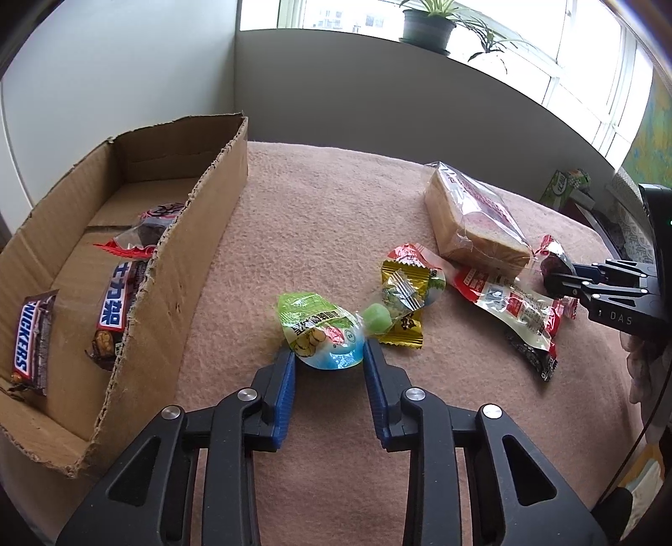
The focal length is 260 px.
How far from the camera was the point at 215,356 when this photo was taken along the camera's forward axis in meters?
0.116

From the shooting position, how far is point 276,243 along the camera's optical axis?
17.1 cm

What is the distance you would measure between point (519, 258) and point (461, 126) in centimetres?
64.4

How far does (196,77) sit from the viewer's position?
1.134 ft

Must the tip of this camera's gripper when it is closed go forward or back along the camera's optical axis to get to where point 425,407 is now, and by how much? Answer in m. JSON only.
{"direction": "back", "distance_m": 0.061}

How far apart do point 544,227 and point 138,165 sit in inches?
19.73

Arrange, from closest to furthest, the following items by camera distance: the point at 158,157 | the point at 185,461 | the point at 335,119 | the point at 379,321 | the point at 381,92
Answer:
the point at 185,461, the point at 379,321, the point at 158,157, the point at 381,92, the point at 335,119

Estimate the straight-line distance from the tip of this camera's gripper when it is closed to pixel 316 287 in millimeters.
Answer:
39

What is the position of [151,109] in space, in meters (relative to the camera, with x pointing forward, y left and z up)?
(0.264, 0.280, 0.264)

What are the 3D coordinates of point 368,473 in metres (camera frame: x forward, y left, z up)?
(0.090, -0.017, -0.086)

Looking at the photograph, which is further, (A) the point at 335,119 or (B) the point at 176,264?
(A) the point at 335,119

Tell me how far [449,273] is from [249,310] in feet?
0.440

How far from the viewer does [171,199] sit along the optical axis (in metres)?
0.189

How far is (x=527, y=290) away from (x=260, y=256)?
21.9 cm

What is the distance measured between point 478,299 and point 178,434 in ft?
0.574

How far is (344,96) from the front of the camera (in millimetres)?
557

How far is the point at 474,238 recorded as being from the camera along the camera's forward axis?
0.162m

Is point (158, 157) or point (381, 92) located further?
point (381, 92)

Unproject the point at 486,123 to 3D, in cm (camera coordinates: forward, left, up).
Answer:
(56.1, -45.8, 46.2)

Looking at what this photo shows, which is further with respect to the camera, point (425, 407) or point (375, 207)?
point (375, 207)

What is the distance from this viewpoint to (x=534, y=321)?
13.8 cm

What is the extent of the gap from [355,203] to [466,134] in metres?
0.652

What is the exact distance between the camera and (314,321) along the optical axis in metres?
0.113

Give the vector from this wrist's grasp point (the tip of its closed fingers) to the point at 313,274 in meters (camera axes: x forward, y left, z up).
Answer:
(0.029, 0.010, 0.038)

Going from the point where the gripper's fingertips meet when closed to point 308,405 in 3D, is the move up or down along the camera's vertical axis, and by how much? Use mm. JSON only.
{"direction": "down", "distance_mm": 23}

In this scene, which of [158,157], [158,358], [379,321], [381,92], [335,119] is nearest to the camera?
[158,358]

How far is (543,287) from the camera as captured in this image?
182mm
